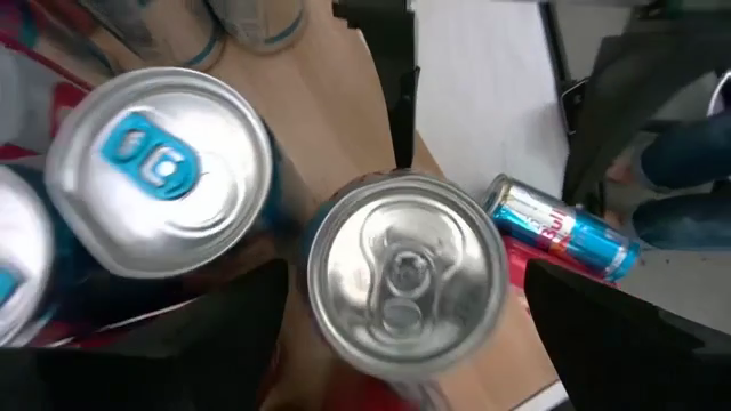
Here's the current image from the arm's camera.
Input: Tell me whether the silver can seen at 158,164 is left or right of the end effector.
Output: I'm going with left.
